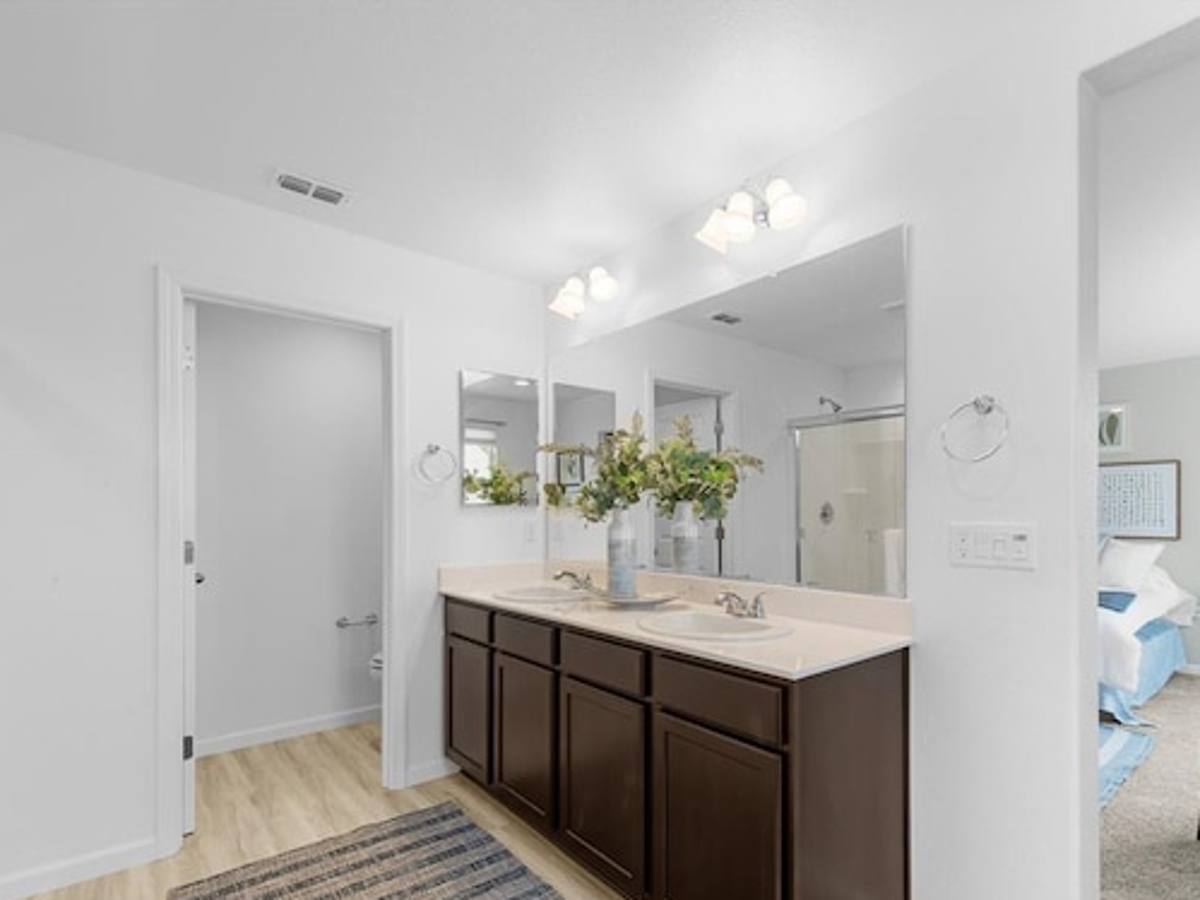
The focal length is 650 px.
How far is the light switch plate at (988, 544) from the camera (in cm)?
160.5
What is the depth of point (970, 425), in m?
1.63
